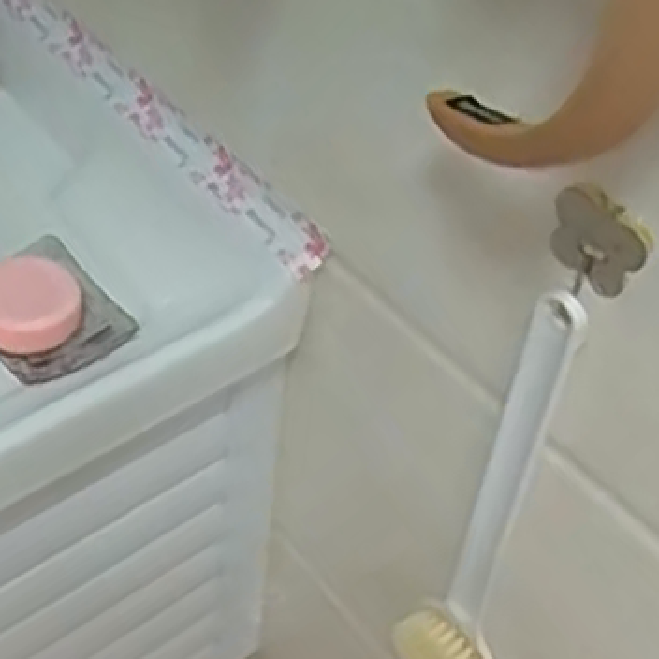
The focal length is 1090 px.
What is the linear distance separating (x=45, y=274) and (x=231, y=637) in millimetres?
407

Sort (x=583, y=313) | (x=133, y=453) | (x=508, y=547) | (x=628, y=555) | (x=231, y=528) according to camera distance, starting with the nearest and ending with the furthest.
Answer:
1. (x=583, y=313)
2. (x=628, y=555)
3. (x=508, y=547)
4. (x=133, y=453)
5. (x=231, y=528)

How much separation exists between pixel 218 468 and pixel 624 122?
0.472 m

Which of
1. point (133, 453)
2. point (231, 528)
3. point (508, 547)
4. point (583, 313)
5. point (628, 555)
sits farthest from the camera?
point (231, 528)

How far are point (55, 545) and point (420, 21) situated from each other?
0.401 metres

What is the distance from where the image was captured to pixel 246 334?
64.0 cm

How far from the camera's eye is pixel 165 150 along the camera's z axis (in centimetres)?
71.3

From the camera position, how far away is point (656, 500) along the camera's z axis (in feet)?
1.693

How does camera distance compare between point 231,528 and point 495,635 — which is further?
point 231,528

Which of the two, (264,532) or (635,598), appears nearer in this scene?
(635,598)

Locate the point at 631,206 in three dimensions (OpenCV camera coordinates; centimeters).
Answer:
(11.9, -4.9, 44.5)

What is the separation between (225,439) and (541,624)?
0.233 meters

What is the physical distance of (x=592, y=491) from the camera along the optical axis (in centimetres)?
54.4

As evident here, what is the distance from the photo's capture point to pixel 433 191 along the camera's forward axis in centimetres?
54.7

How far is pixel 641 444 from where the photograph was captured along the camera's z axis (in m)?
0.505

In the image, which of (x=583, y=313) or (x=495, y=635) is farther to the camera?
(x=495, y=635)

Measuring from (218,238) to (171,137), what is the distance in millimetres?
90

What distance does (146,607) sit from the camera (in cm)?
82.3

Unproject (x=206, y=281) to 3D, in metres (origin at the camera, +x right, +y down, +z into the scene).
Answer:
(-0.075, -0.029, 0.665)

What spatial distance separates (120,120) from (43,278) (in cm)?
14.8

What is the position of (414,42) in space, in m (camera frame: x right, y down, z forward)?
(0.039, -0.134, 0.509)

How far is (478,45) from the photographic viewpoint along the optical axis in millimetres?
479

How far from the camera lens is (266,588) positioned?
2.970ft
